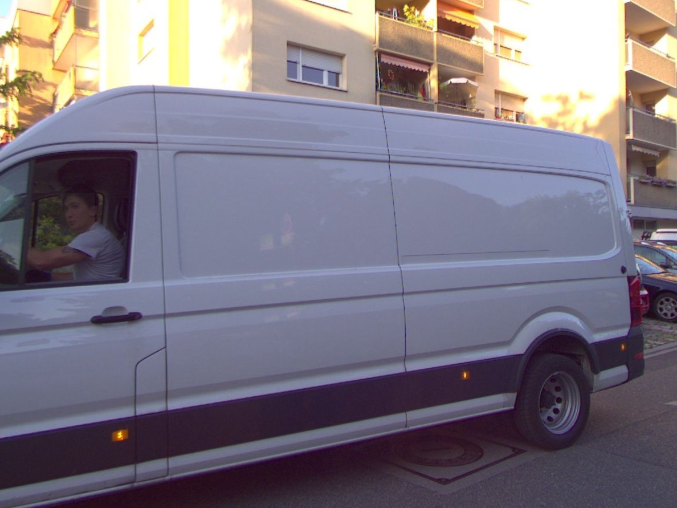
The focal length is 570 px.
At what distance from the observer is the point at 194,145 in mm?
3321

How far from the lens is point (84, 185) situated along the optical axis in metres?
3.24

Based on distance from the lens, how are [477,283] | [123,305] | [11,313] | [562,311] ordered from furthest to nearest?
1. [562,311]
2. [477,283]
3. [123,305]
4. [11,313]

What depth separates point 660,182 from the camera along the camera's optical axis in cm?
2437

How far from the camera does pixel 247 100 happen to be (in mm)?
3544

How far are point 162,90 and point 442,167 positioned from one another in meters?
2.04

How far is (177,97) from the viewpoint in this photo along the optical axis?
332 cm

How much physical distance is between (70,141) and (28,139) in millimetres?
200

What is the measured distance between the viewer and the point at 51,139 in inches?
117

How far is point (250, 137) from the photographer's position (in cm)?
349

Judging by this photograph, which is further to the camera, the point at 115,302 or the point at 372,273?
the point at 372,273

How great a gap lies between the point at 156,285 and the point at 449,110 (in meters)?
2.52

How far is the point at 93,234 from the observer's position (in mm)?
3245

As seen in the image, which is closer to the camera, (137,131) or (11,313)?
(11,313)

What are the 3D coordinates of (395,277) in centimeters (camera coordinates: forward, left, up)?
(383, -38, -15)

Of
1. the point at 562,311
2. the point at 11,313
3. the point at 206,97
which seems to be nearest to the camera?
the point at 11,313

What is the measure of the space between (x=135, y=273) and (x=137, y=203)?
1.25 ft

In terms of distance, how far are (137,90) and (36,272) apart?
112 cm

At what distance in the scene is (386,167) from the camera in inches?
156

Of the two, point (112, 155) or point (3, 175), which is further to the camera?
point (112, 155)

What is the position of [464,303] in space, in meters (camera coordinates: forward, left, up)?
(4.07, -0.89, -0.33)

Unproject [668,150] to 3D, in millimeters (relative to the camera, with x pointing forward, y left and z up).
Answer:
(26145, -15172, 4582)

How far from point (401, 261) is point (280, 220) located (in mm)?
897
